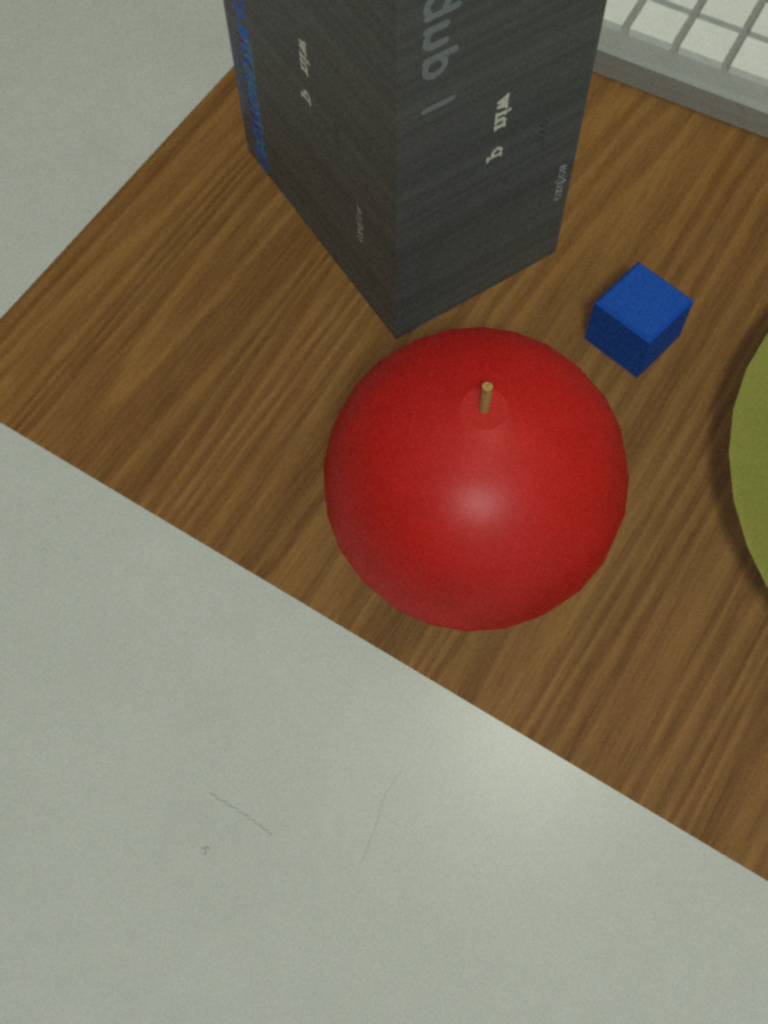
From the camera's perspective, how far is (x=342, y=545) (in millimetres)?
289

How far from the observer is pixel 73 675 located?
0.316 m

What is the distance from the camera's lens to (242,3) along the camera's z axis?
326 mm

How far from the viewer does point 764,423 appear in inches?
12.89

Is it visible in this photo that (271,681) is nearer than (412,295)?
Yes

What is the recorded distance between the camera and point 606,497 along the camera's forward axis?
10.76 inches

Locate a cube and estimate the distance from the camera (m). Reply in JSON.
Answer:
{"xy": [637, 319], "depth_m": 0.339}

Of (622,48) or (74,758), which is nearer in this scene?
(74,758)

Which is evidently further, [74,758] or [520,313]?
[520,313]

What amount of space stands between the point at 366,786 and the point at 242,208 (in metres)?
0.202

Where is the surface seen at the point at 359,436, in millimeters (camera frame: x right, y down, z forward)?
(-6, -19, 275)

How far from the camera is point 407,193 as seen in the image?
0.301m

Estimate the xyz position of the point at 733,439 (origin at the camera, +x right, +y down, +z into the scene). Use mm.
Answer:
(100, -21, 321)

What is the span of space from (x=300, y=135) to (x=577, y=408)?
0.134m

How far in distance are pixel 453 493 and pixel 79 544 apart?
0.425ft

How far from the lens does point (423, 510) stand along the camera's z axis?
263mm

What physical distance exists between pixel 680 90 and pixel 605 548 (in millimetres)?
201

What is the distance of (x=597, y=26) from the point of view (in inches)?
11.43
